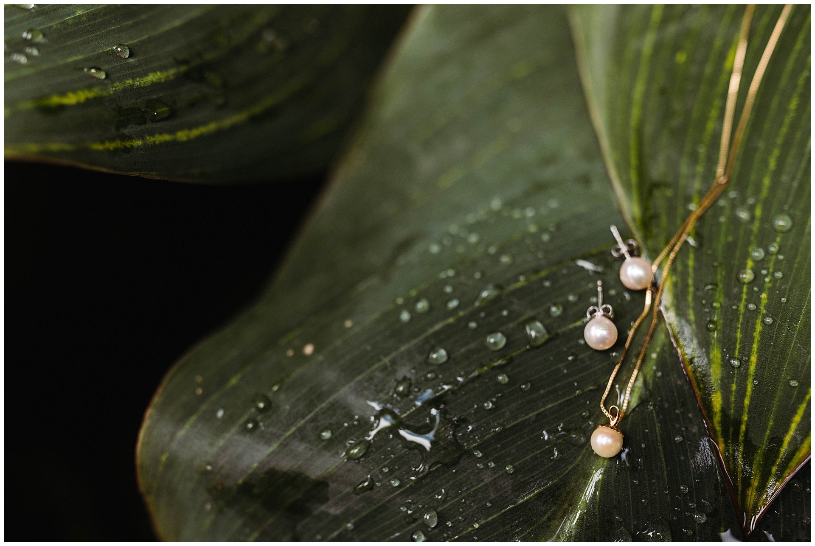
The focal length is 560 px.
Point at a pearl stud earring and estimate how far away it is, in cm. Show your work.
Location: (600, 323)
Opposite edges: (600, 280), (600, 350)
Size in pixels = 350 - 280 = 70 px
Real size ≈ 1.4 cm
Distance = focal length * real size / size in pixels = 560 * 1.4 / 70 = 11.2 cm
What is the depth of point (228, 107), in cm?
13.5
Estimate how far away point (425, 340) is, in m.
0.12
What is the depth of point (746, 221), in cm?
11.9
